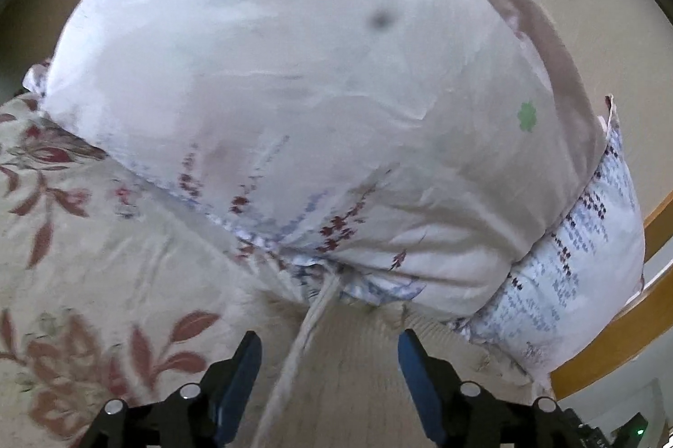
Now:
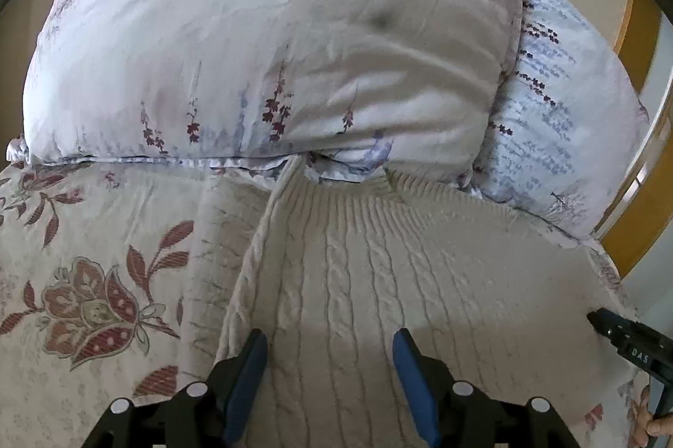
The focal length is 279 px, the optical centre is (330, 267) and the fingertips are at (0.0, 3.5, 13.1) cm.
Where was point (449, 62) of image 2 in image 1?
[510, 229]
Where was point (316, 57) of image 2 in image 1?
[407, 196]
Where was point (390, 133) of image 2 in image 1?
[425, 279]
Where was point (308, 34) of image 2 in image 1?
[415, 168]
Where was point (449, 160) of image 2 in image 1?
[461, 312]
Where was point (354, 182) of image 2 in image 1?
[370, 304]
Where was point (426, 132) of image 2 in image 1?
[455, 286]
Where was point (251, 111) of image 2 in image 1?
[313, 218]
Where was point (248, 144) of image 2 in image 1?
[291, 241]
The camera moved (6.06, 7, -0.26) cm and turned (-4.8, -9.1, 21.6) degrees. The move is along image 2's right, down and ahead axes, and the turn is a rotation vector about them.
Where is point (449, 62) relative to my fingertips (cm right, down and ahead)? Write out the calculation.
Match in image 1: (510, 229)
Lens distortion: noticeable, but triangulation still works here
With the camera's turn undone = (510, 229) rotated by (4.8, 9.1, -21.6) degrees = (549, 116)
Disparity in x = 549 - 449 = 100 px
Pixels from centre = 549 - 330 = 219 px
Depth = (focal length * move right - pixels from centre * move ahead) / disparity = (279 * 6.06 - 219 * (-0.26)) / 100 = (1690.74 - (-56.94)) / 100 = 1747.68 / 100 = 17.5 cm
Right of the camera ≈ 10.1 cm
Down from the camera ≈ -17.6 cm
Offset = (right, down, depth) - fingertips = (10.1, -17.6, 17.5) - (0.0, 3.5, 13.1) = (10.1, -21.1, 4.4) cm
Is that point where the fingertips would close? no
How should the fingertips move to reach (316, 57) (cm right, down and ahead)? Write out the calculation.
Match in image 1: (407, 196)
Lens distortion: noticeable, but triangulation still works here
With the camera's turn undone = (407, 196) rotated by (4.8, 9.1, -21.6) degrees = (420, 132)
Disparity in x = 420 - 316 = 104 px
Pixels from centre = 420 - 330 = 90 px
Depth = (focal length * move right - pixels from centre * move ahead) / disparity = (279 * 6.06 - 90 * (-0.26)) / 104 = (1690.74 - (-23.4)) / 104 = 1714.14 / 104 = 16.5 cm
Right of the camera ≈ -1.0 cm
Down from the camera ≈ -15.7 cm
Offset = (right, down, depth) - fingertips = (-1.0, -15.7, 16.5) - (0.0, 3.5, 13.1) = (-1.0, -19.2, 3.4) cm
Is that point where the fingertips would close? no
